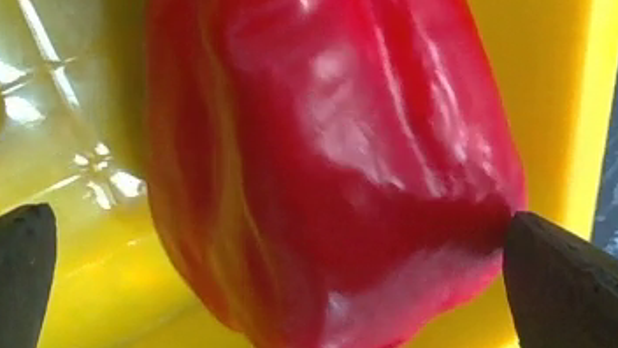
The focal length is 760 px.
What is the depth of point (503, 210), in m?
0.138
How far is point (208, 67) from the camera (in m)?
0.123
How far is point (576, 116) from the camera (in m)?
0.154
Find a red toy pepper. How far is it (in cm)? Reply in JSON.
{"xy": [339, 166], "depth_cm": 12.2}
